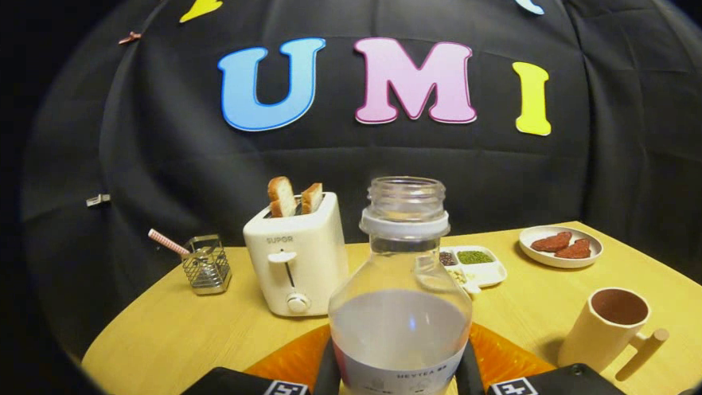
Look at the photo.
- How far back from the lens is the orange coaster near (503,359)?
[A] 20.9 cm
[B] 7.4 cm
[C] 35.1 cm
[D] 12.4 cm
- [B]
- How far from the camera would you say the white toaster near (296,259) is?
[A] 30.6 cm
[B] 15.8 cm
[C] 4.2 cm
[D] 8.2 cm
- [A]
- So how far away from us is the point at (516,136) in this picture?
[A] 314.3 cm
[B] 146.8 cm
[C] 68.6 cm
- [C]
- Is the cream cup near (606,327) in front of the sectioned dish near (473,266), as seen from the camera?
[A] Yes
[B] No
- [A]
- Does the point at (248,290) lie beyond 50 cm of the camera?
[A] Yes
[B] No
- [B]
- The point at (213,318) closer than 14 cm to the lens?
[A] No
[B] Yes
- [A]
